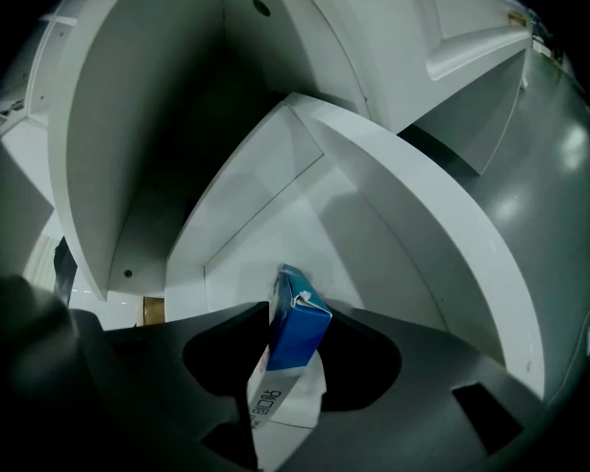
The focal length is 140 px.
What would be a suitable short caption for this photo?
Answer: Gripper holding a carton over an open drawer
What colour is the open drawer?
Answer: The open drawer is white.
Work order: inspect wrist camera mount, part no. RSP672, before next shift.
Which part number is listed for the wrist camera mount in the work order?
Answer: The part number listed is RSP672.
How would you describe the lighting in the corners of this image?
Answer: Very dark, almost black
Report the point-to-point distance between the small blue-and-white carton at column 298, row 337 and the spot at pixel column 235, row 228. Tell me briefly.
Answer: Best guess: 18.8 cm.
